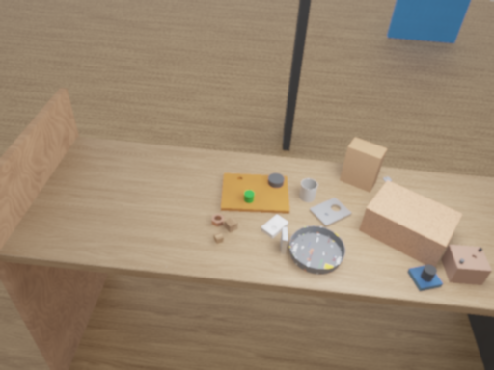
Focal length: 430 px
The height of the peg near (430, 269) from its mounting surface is 3.1 cm.
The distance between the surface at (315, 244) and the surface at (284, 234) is 10.5 cm.
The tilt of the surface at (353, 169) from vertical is 0°.
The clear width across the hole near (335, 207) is 2.9 cm.
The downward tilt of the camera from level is 42°.
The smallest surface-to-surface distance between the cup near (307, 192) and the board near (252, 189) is 3.3 cm.
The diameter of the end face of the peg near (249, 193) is 3.1 cm.
